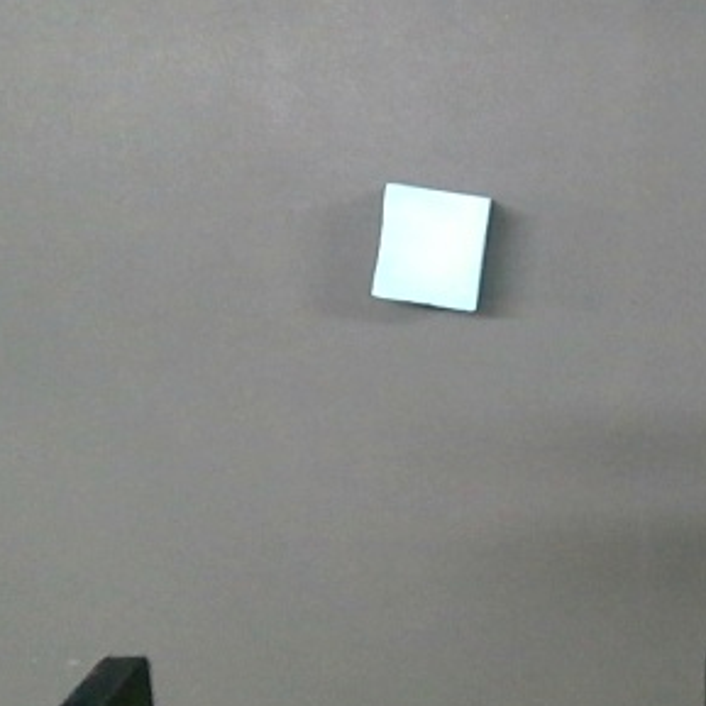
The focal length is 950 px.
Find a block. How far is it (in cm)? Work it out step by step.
Pixel: (433, 230)
Endpoints: (424, 303), (438, 192)
Size in pixels = sqrt((438 - 424)**2 + (303 - 192)**2) = 112 px
Physical size ~ 6.3 cm
Distance from the camera = focal length * physical size / size in pixels = 950 * 6.3 / 112 = 53.4 cm
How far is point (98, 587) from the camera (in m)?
0.612
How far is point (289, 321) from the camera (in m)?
0.581
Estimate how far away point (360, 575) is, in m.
0.608
